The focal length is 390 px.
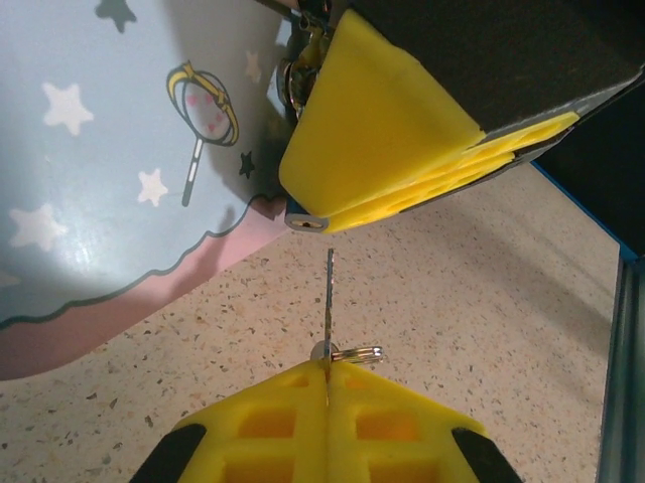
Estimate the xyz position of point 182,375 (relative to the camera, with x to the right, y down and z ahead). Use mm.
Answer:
(-57, 55, 160)

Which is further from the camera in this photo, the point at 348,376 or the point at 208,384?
the point at 208,384

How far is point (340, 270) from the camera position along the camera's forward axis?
246 mm

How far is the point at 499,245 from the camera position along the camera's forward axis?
0.380 meters

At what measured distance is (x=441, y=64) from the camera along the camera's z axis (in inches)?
2.84

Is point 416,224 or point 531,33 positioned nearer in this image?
point 531,33

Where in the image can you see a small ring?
[361, 353]

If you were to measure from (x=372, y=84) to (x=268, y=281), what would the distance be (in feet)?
0.495

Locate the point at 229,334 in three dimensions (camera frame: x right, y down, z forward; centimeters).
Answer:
(-4.3, 4.3, 18.1)

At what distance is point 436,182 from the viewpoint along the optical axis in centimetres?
10.0

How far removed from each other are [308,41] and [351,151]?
3.5 cm

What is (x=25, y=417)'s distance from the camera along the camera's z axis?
0.417ft

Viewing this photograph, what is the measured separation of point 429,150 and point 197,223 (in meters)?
0.048

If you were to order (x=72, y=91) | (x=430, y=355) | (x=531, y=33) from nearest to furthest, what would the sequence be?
(x=72, y=91) < (x=531, y=33) < (x=430, y=355)

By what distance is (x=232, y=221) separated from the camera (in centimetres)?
8.8

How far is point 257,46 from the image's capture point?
0.083 metres

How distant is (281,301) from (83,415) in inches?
3.95

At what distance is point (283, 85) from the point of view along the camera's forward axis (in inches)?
3.70
